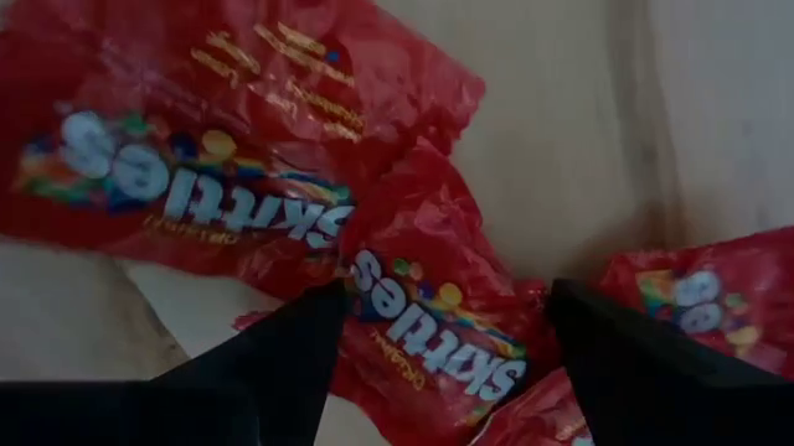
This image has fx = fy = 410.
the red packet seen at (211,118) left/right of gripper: left
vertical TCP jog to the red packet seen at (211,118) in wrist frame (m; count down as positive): -0.05
